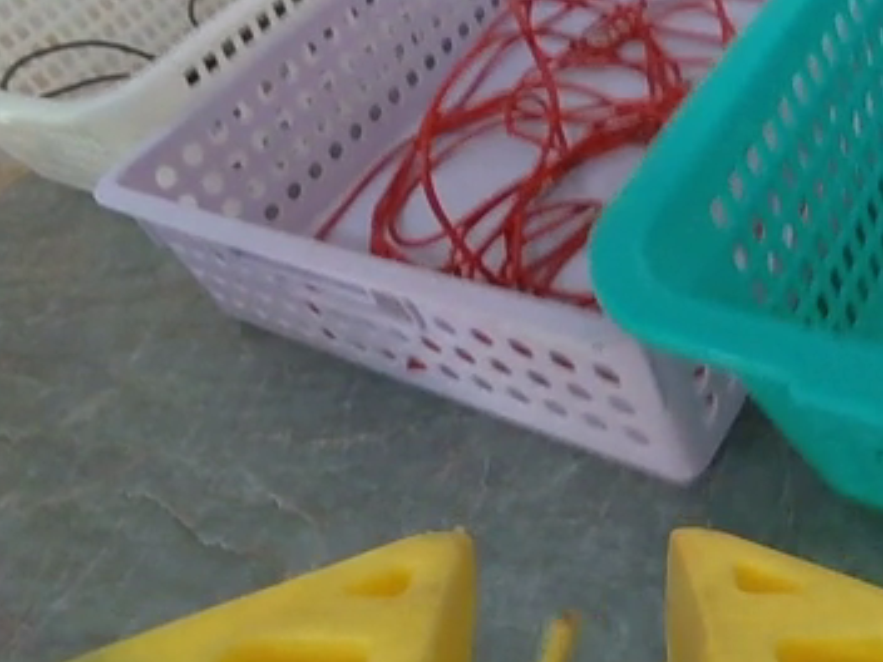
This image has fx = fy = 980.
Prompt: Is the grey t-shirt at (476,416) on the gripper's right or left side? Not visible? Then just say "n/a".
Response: n/a

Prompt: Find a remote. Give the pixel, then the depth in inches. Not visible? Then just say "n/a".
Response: n/a

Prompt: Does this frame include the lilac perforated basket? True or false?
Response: True

